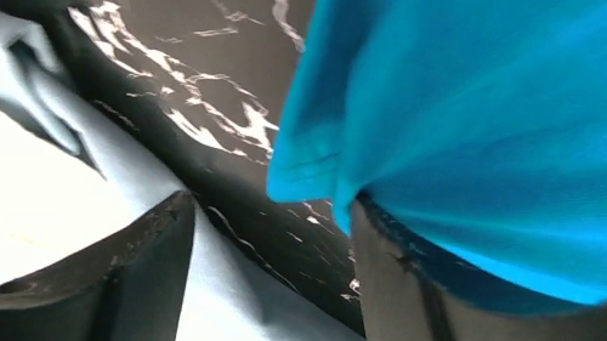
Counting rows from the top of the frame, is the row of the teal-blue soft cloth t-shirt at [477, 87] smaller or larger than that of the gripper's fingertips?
Smaller.
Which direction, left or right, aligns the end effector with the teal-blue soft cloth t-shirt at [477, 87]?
Right!
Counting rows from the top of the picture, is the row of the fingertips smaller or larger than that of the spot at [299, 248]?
Smaller.
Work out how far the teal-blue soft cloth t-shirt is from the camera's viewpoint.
Around 3.8 inches.
